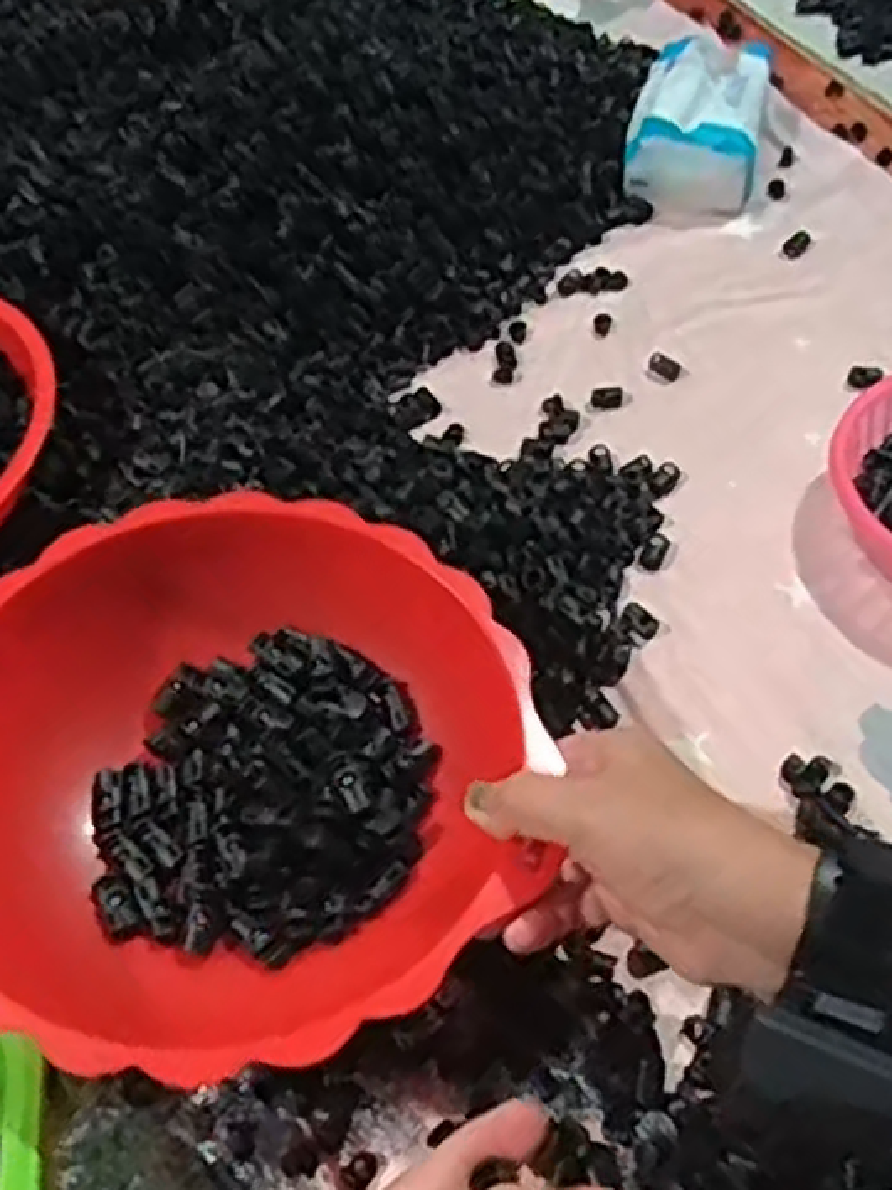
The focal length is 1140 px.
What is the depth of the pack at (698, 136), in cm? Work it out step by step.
Endpoints: (698, 35), (698, 216)
Real size: about 13.7 cm
Apparent size = 216 - 35 = 181 px
Depth = focal length * real size / apparent size = 1140 * 13.7 / 181 = 86.3 cm
